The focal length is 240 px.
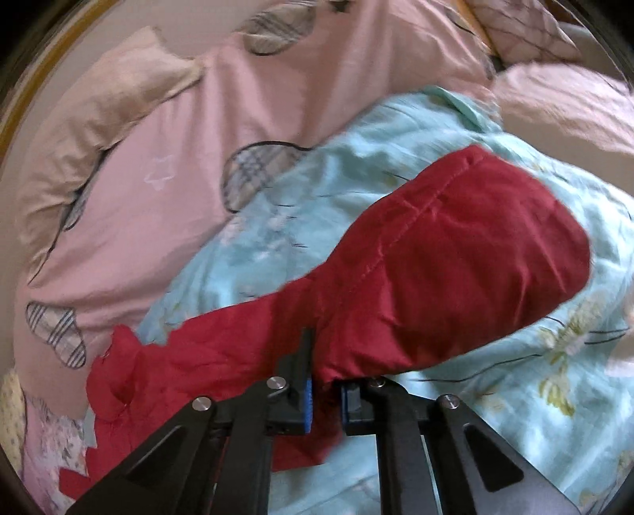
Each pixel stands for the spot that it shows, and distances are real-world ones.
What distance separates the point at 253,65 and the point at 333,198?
28.4 centimetres

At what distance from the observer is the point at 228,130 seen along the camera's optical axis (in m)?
0.314

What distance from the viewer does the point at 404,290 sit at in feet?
0.263

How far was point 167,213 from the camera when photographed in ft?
1.071

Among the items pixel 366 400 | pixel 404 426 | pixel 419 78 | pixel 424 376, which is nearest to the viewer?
pixel 404 426

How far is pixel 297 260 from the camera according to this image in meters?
0.254

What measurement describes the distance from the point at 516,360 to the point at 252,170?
0.382 meters

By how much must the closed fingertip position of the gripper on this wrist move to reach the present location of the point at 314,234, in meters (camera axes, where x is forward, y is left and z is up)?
(0.131, 0.008, 0.076)

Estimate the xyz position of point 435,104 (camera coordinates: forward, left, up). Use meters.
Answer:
(0.254, -0.159, 0.232)

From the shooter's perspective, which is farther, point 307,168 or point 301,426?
point 307,168

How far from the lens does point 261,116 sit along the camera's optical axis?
31.1 cm

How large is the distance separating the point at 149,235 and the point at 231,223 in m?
0.145

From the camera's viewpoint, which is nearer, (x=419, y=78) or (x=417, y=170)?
(x=417, y=170)

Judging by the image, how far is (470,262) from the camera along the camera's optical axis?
70mm

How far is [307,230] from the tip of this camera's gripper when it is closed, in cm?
16.1

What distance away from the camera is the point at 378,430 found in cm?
6.5

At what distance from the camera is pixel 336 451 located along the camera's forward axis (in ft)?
0.389

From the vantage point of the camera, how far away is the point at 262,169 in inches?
13.51

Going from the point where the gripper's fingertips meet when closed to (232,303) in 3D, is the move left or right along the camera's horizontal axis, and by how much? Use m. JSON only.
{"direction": "left", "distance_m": 0.107}

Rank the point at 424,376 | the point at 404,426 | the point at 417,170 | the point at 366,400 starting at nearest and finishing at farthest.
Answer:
the point at 404,426, the point at 366,400, the point at 424,376, the point at 417,170

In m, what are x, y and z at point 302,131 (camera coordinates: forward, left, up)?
(0.327, 0.029, 0.212)

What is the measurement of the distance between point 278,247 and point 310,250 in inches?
1.91

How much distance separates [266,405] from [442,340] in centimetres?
6.1

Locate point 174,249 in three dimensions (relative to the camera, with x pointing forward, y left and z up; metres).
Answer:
(0.347, 0.240, 0.035)

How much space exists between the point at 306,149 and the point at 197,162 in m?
0.172

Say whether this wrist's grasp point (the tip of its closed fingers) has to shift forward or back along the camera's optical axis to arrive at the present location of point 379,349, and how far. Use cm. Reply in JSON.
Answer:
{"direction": "back", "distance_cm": 5.2}

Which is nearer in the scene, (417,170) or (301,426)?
(301,426)
